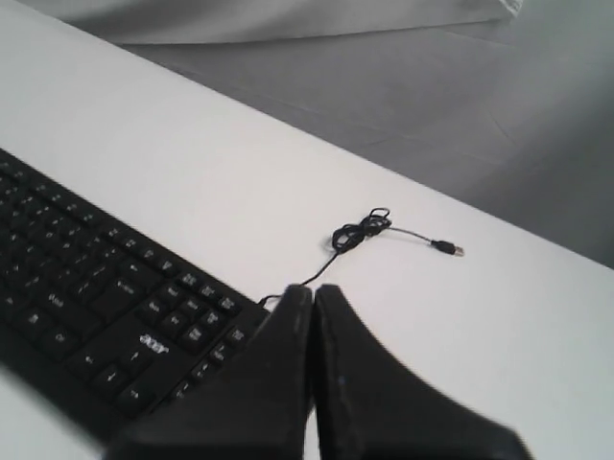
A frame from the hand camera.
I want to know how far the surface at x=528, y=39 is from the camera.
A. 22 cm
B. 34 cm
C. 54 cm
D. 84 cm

D

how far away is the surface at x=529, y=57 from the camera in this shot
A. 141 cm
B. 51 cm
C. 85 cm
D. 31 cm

C

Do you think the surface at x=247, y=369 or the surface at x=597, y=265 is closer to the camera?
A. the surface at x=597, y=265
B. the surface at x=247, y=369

B

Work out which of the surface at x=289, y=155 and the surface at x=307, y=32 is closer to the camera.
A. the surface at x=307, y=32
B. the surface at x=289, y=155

B

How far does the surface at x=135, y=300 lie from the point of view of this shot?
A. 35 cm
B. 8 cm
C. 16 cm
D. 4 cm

A

